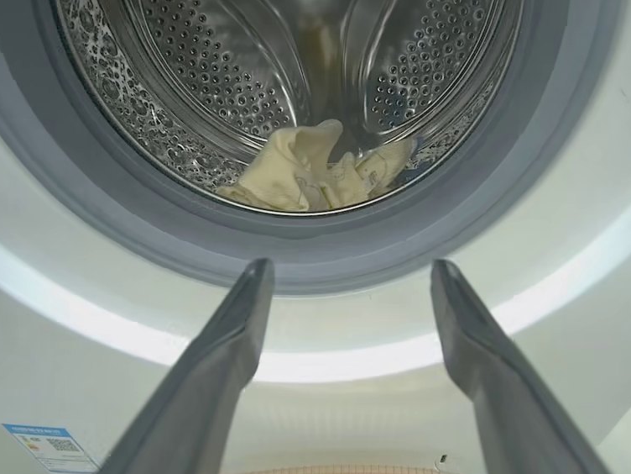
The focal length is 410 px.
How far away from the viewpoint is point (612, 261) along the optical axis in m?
0.242

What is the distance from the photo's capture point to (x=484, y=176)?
0.768ft

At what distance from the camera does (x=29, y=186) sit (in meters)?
0.261

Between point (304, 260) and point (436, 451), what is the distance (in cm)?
24.8

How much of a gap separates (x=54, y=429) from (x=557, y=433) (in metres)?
0.477

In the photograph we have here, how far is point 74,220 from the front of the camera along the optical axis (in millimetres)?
276

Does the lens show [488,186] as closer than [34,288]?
Yes

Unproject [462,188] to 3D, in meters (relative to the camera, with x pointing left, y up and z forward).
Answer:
(-0.091, 0.030, 0.247)

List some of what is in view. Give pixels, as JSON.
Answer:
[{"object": "steel drum", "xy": [218, 45]}]

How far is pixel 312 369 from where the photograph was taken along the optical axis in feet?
1.113

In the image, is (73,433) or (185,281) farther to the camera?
(73,433)

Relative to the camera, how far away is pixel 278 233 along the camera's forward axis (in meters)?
0.313

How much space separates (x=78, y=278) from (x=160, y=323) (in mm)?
66

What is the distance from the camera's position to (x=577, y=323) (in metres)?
0.276

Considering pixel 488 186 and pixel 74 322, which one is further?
pixel 74 322

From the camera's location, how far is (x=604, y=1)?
16.7 cm

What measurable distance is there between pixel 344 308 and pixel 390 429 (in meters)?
0.140

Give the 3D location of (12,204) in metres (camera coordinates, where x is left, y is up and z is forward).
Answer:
(0.190, 0.021, 0.270)
